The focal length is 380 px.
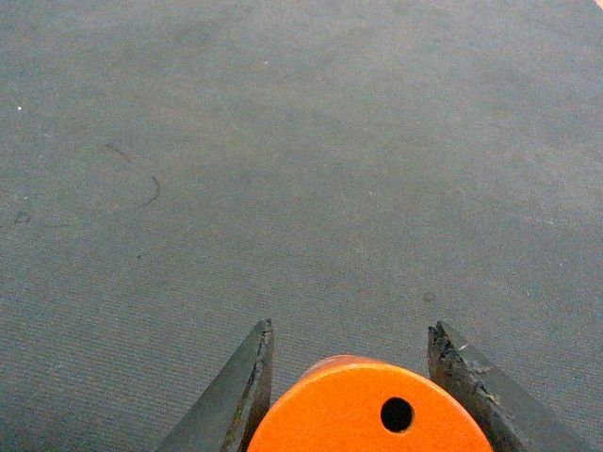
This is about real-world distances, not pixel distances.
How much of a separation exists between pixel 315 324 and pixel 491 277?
0.153 metres

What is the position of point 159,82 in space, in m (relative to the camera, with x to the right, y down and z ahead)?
(-0.178, -0.183, 0.453)

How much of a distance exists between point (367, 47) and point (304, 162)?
31.3 cm

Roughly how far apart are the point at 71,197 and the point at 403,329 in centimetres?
29.3

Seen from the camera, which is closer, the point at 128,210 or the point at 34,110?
the point at 128,210

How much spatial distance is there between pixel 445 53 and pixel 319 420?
2.168ft

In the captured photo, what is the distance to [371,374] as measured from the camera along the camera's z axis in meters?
0.067

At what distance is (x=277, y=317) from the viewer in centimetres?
26.5

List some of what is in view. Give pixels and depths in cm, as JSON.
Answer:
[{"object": "orange cap", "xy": [363, 411], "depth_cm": 6.4}]

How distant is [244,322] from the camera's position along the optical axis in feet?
0.856

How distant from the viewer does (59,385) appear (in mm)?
226

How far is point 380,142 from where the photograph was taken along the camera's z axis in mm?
416

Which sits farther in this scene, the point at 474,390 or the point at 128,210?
the point at 128,210

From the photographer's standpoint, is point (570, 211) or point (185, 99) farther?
point (185, 99)

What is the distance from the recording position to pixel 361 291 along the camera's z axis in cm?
28.5

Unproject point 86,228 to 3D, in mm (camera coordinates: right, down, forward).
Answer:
(-177, -4, 301)

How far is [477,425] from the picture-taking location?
73 mm

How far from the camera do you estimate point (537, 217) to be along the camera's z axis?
36.0 centimetres
